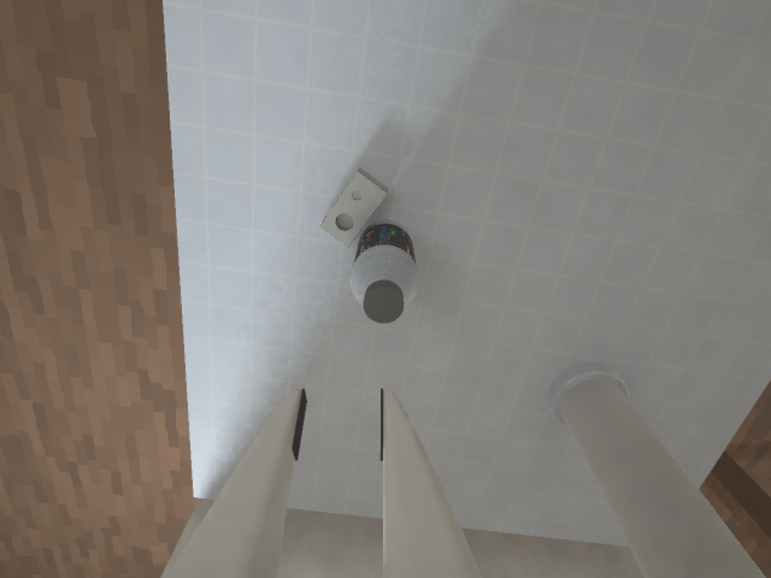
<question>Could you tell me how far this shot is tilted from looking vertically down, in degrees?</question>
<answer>about 24 deg</answer>
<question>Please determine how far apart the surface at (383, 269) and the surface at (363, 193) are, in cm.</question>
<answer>about 10.1 cm</answer>
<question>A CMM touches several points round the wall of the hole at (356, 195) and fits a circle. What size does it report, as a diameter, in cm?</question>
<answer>about 1.0 cm</answer>
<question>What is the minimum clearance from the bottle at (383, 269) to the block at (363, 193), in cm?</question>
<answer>about 0.5 cm</answer>
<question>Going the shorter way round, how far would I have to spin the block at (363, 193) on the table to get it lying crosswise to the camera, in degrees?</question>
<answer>about 54 deg</answer>
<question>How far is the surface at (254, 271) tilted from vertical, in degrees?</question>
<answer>about 90 deg</answer>
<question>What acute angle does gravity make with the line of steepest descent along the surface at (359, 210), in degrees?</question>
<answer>about 90 deg</answer>
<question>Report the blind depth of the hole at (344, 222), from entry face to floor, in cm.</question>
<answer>about 1.3 cm</answer>
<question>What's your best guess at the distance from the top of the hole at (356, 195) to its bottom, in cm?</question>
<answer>about 0.5 cm</answer>
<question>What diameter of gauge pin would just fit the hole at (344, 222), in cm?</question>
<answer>about 1.7 cm</answer>
